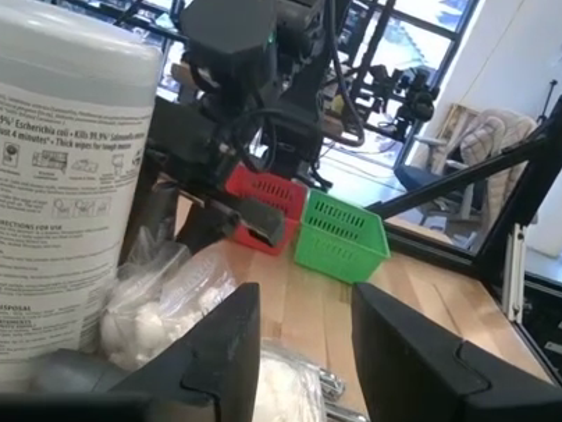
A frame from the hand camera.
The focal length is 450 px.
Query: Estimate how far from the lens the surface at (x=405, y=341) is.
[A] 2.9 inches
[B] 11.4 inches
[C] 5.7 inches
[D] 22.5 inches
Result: [A] 2.9 inches
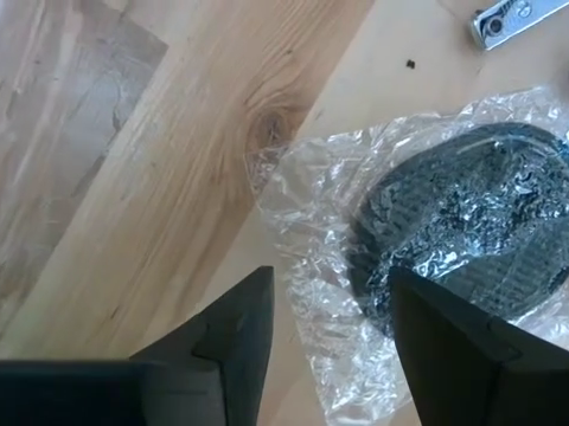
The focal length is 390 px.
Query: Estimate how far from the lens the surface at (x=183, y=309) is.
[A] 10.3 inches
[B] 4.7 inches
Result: [B] 4.7 inches
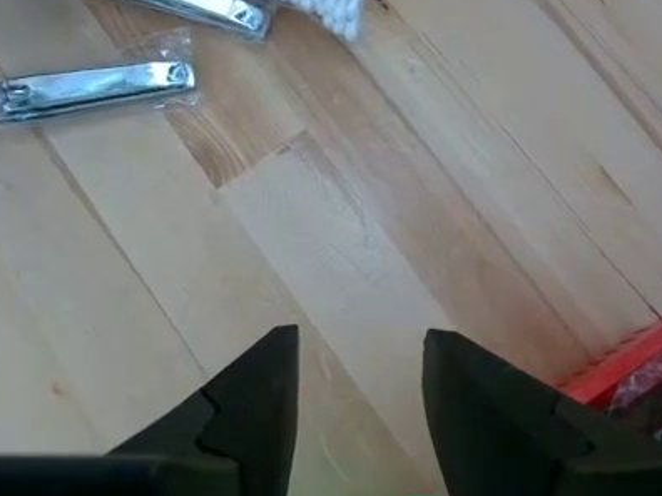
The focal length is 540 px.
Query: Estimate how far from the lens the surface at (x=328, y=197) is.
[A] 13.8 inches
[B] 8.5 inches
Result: [B] 8.5 inches
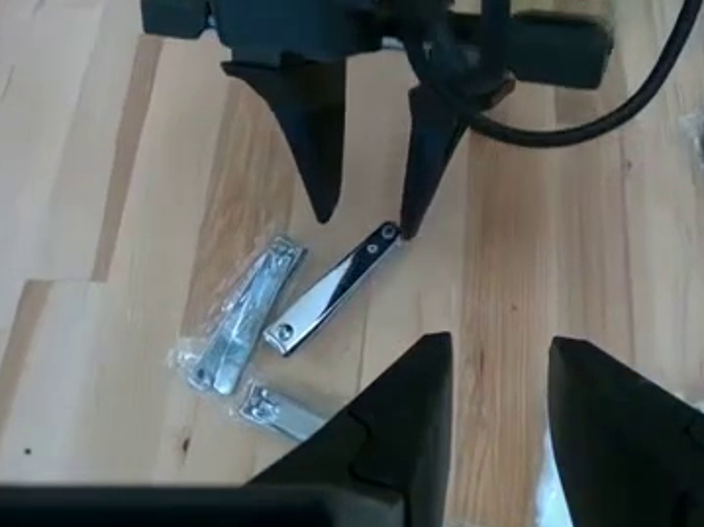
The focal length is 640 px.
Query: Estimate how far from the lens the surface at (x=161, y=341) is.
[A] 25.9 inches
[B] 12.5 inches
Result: [B] 12.5 inches
